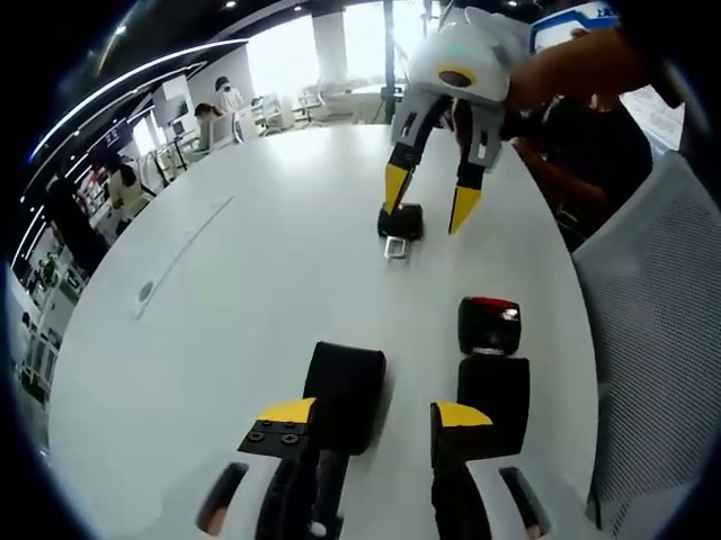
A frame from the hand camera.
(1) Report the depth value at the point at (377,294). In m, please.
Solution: About 0.210 m.
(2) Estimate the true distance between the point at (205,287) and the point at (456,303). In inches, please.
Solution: They're about 10.5 in apart.
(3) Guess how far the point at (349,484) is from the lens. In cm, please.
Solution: 11.6 cm or so.
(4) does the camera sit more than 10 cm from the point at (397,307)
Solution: Yep
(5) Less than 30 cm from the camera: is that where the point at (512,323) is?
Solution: Yep
